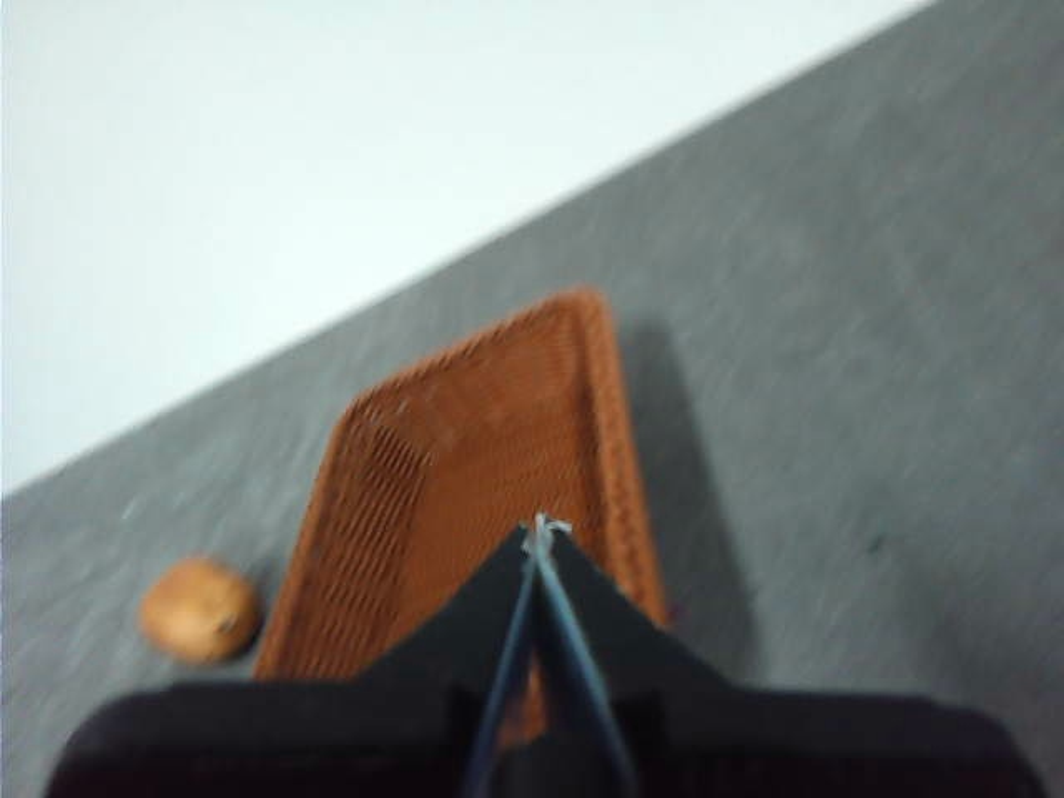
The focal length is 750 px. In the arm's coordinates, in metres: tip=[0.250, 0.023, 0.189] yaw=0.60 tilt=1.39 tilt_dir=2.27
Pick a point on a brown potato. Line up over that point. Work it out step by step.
Brown potato: pixel (201, 615)
Going straight down, the gripper lands: below the image
Error right in the image ≈ -0.289 m
Error up in the image ≈ 0.196 m
Image right, in the arm's axes = (cos(yaw), sin(yaw)) = (cos(0.60), sin(0.60)) = (0.825, 0.565)
Image up, in the arm's axes = (-sin(yaw), cos(yaw)) = (-0.565, 0.825)
Move = error right · image right + error up · image up = -0.289 · (0.825, 0.565) + 0.196 · (-0.565, 0.825) = (-0.349, -0.002) m
New position = tip + move = (0.250, 0.023) + (-0.349, -0.002) = (-0.099, 0.021) m
Distance to move = √((-0.349)² + (-0.002)²) = 0.349 m
Lined up to begin with (within 0.02 m)? 0.349 ≥ 0.02, so no
